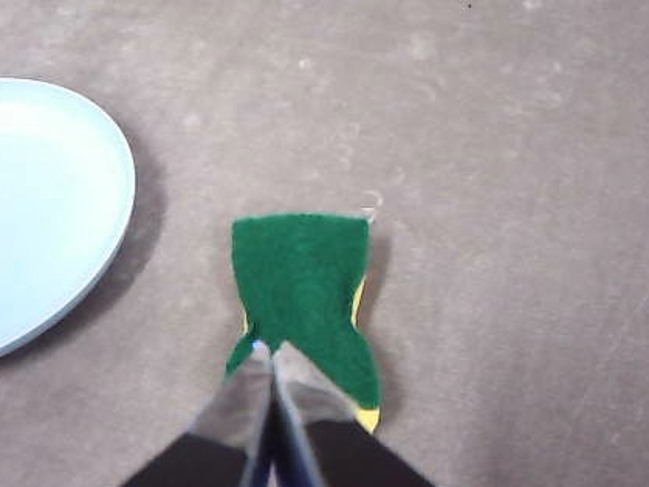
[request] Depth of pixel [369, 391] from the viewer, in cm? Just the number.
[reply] 28.8
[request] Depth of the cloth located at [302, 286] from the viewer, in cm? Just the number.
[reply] 31.4
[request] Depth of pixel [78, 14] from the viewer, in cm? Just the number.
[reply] 49.1
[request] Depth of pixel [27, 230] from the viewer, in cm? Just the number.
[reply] 37.1
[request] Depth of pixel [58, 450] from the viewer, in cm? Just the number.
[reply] 30.6
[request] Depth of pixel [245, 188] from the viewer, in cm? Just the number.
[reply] 39.3
